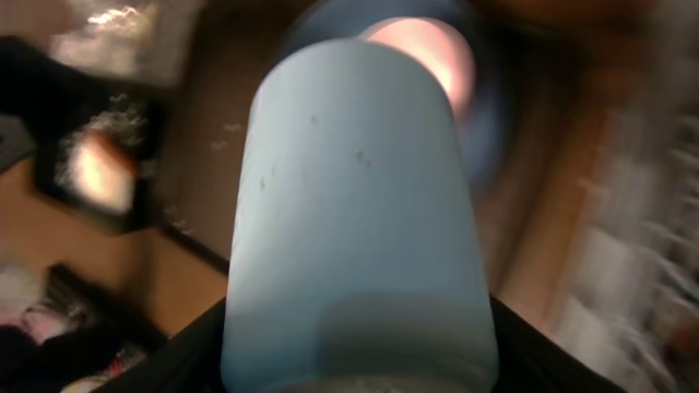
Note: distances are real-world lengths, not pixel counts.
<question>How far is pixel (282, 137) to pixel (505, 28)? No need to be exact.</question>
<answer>26 centimeters</answer>
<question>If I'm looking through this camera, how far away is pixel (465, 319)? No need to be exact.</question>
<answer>7 centimeters</answer>
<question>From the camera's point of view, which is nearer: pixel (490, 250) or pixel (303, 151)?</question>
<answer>Pixel (303, 151)</answer>
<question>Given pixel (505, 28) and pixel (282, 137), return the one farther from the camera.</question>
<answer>Pixel (505, 28)</answer>
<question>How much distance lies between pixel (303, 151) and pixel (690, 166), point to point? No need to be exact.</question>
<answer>25 centimeters</answer>
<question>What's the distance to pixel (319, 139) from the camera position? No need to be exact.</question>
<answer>8 centimeters</answer>
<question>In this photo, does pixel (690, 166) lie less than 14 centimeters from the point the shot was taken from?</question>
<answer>Nope</answer>
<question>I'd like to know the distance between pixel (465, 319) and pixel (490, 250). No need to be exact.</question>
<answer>22 centimeters</answer>
